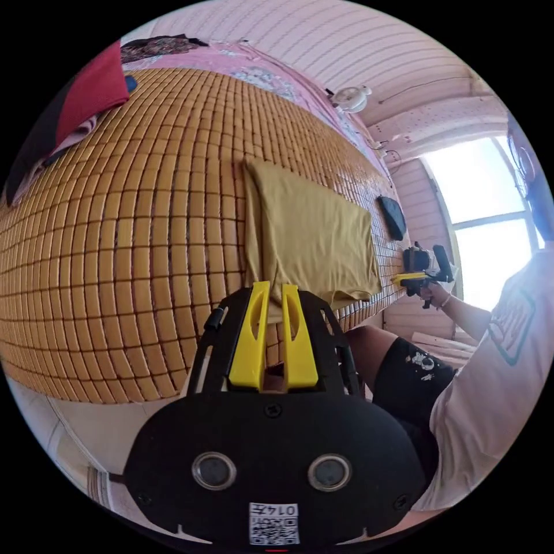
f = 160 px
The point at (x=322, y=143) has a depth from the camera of 43 centimetres.
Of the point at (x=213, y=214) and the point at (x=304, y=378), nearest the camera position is the point at (x=304, y=378).
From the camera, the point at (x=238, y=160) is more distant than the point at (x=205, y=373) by 18 centimetres.
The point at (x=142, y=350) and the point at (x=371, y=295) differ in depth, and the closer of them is the point at (x=142, y=350).
